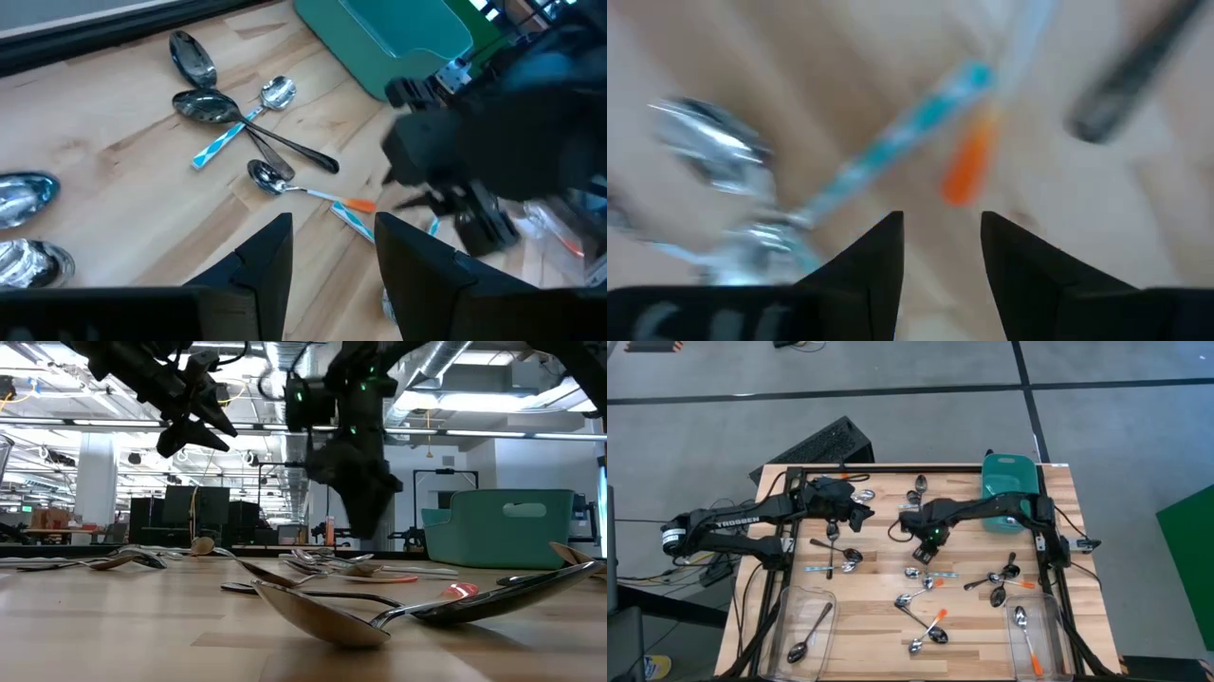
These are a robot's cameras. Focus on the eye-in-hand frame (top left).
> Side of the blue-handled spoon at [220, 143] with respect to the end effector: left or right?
Left
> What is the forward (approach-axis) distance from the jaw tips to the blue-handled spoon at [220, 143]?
8.0 inches
